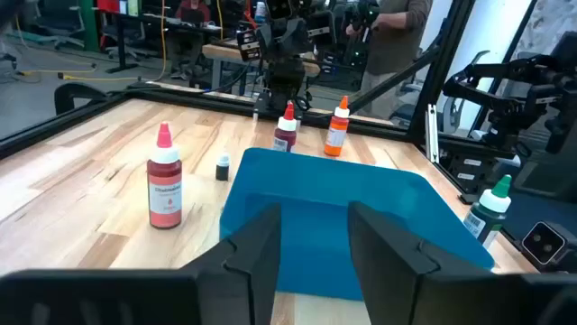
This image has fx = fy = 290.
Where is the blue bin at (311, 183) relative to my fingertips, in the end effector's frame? Right by 1.9cm / down by 11.4cm / forward by 29.2cm
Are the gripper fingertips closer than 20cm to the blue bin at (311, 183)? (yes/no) No
